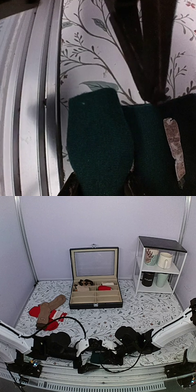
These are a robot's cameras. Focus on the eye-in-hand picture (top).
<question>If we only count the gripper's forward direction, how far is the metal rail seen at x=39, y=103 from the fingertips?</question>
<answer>Approx. 0.061 meters.</answer>
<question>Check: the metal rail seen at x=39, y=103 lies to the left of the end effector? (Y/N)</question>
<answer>Y</answer>
